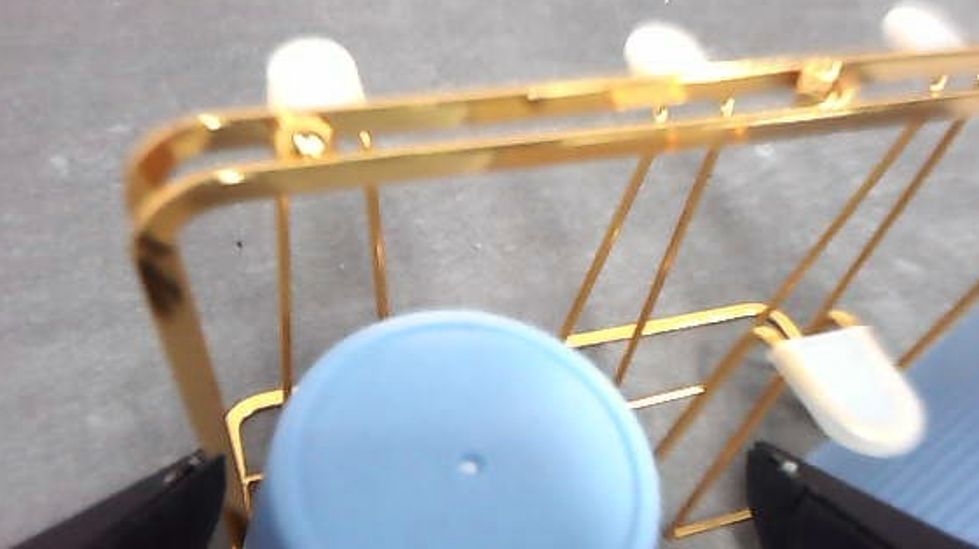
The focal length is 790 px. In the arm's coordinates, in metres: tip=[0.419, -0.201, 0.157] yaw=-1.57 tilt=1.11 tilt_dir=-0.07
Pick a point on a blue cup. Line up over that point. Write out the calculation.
Blue cup: at (452, 542)
Spot straight below the gripper: (489, 503)
Gap right in the image: about -0.006 m
Gap up in the image: about -0.013 m
Image right, in the arm's axes = (cos(yaw), sin(yaw)) = (cos(-1.57), sin(-1.57)) = (0.001, -1.000)
Image up, in the arm's axes = (-sin(yaw), cos(yaw)) = (1.000, 0.001)
Move = gap right * image right + gap up * image up = -0.006 * (0.001, -1.000) + (-0.013) * (1.000, 0.001) = (-0.013, 0.006) m
Target = tip + move = (0.419, -0.201) + (-0.013, 0.006) = (0.406, -0.195) m
Distance to move = sqrt((-0.013)^2 + 0.006^2) = 0.014 m
Lined up to begin with (within 0.02 m)? 0.014 < 0.02, so yes
